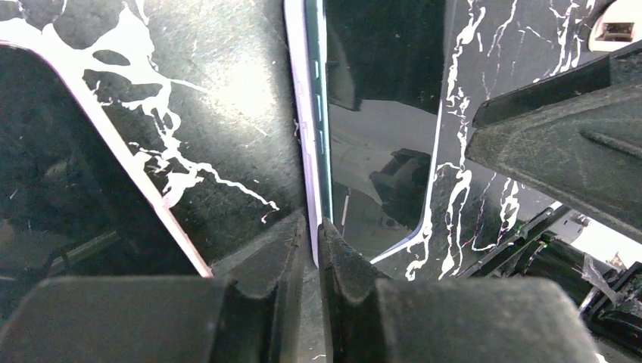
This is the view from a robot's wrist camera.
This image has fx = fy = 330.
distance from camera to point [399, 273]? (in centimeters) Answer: 23.5
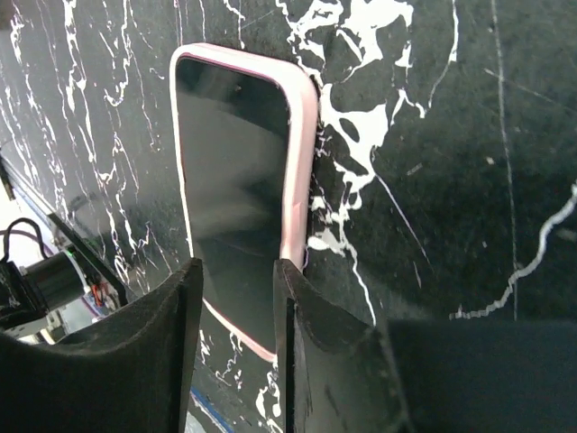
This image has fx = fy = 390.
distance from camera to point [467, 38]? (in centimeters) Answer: 10.0
